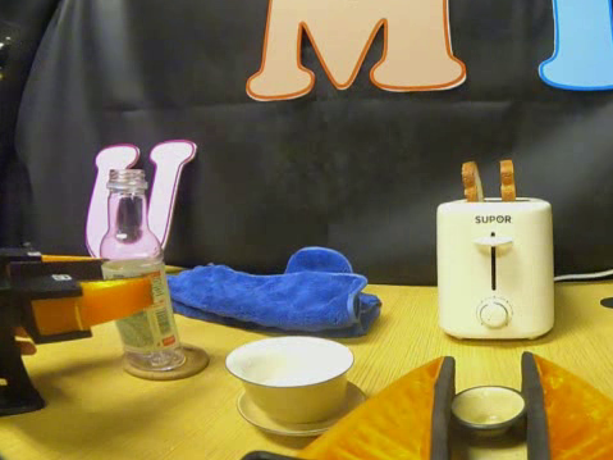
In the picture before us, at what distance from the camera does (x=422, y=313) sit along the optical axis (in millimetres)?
552

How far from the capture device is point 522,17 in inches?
20.99

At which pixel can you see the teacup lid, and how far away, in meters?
[488, 409], 0.120 meters

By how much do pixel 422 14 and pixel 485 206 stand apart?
42.7 cm

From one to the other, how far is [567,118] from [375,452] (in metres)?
0.679

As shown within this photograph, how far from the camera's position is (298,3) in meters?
0.645

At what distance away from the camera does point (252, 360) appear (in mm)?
306

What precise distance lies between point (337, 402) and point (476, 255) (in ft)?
0.808

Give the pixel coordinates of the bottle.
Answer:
[137,263]

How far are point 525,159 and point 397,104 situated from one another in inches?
9.65

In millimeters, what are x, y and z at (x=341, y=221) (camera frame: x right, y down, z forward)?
(63, -18, 745)

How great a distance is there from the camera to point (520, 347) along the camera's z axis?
14.78 inches

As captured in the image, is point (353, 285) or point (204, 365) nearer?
point (204, 365)

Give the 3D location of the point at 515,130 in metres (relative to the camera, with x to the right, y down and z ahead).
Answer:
(0.340, -0.190, 0.594)

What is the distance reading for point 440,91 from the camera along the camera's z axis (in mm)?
616

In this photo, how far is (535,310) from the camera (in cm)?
38.2

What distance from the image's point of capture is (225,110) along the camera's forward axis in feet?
2.559

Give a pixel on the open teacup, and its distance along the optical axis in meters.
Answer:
(288, 374), 0.301 meters

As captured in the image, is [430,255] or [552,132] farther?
[430,255]

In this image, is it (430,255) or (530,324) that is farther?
(430,255)
